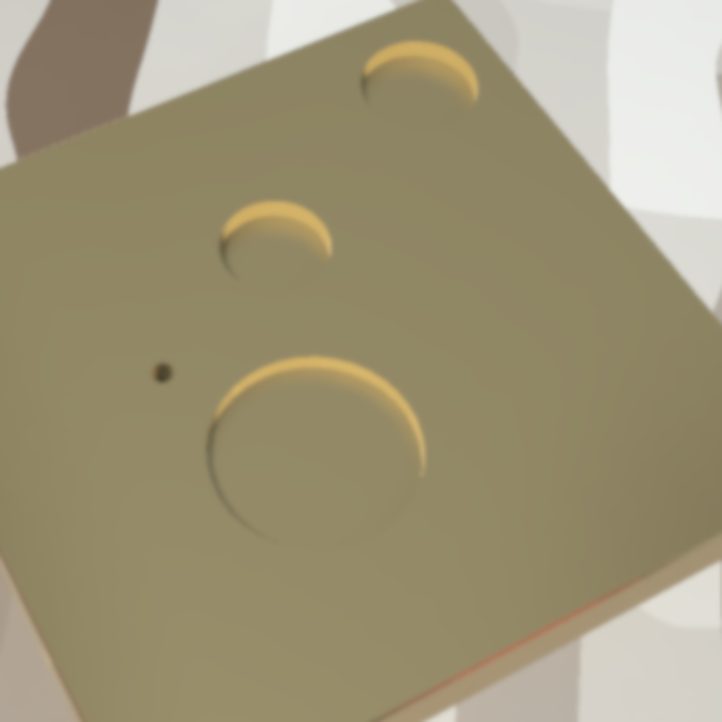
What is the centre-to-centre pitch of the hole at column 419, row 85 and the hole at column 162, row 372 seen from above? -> 0.086 meters
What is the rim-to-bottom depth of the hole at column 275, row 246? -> 0.005 meters
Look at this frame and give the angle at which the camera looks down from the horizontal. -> 58 degrees
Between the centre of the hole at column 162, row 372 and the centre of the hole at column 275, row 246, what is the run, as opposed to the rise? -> 0.035 meters
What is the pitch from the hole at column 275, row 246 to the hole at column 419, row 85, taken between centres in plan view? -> 0.051 meters
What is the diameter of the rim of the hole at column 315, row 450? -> 0.039 meters
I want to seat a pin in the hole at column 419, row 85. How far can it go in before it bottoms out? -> 0.004 meters
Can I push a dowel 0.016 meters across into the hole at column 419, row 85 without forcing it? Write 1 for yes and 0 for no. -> 1
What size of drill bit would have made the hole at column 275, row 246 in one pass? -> 0.022 meters
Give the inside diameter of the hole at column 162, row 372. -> 0.004 meters
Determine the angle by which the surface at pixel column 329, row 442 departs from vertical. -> 90 degrees
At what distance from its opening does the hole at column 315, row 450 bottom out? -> 0.004 meters
